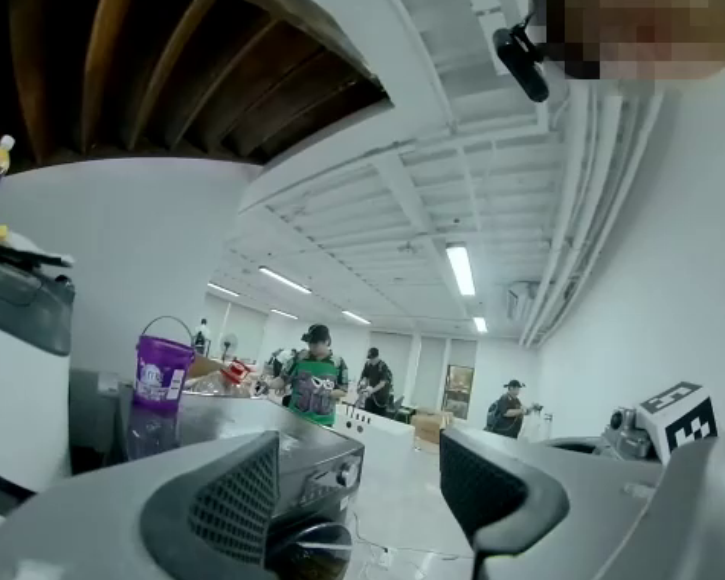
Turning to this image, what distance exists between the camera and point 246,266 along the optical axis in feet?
14.024

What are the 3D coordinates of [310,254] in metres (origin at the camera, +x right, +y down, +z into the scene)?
(-0.787, -0.556, 3.481)

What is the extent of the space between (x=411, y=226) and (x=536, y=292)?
198.4 centimetres

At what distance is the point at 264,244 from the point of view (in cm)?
348.2

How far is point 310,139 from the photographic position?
4.874ft

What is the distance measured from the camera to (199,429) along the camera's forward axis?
1.343 feet

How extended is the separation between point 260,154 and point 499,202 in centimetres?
206.1

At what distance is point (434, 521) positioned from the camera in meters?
1.518

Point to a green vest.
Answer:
(313, 383)

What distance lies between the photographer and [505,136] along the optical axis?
986mm

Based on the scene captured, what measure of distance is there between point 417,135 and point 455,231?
110.4cm

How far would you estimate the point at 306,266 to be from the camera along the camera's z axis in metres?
3.974

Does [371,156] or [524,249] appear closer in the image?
[371,156]

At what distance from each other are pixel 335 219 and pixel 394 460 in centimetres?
306.9

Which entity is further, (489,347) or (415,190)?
(489,347)

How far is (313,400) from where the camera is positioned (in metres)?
1.656

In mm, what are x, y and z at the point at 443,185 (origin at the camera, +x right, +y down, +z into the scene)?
(679, -895, 1853)

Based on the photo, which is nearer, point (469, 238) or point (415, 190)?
point (415, 190)
